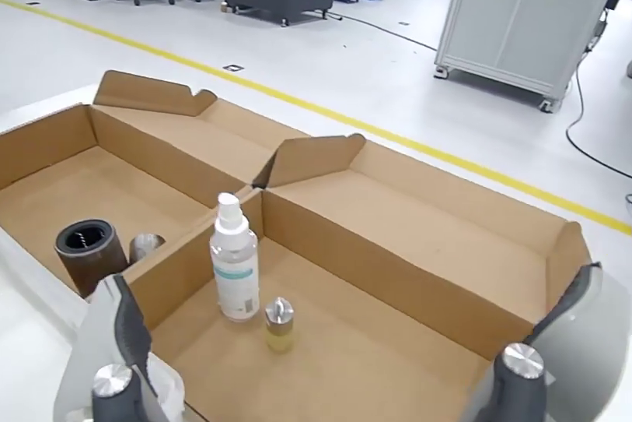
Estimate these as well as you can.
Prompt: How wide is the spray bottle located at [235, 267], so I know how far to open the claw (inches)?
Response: about 1.5in

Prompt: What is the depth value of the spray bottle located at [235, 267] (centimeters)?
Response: about 31.1cm

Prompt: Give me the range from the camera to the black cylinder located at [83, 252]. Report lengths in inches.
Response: about 12.6in

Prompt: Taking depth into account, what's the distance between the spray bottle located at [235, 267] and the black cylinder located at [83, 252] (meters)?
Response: about 0.139m

